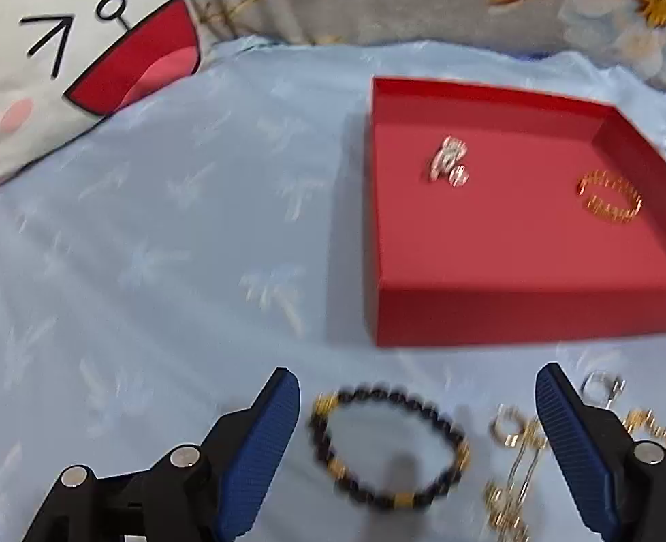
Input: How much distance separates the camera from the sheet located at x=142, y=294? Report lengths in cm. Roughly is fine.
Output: Close to 23 centimeters.
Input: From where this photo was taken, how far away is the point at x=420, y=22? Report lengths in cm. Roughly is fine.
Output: The depth is 46 centimeters.
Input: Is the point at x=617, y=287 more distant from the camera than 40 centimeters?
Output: no
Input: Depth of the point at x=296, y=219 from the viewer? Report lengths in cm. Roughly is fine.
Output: Around 28 centimeters.
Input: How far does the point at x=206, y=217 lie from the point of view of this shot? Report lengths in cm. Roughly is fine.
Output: Maybe 28 centimeters.
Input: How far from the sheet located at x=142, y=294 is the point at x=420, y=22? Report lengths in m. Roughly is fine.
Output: Somewhere around 0.46 meters.
